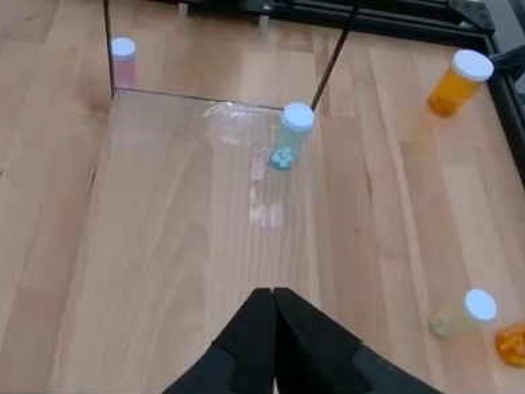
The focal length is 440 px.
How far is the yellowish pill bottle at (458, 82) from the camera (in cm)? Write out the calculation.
Physical size ≈ 4.1 cm
Endpoints: (446, 70), (471, 95)
Size in pixels = sqrt((471 - 446)^2 + (95 - 70)^2) = 35 px
Depth = focal length * physical size / size in pixels = 440 * 4.1 / 35 = 51.5 cm
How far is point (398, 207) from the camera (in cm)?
46.7
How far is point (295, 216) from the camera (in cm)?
39.0
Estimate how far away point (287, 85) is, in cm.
53.4
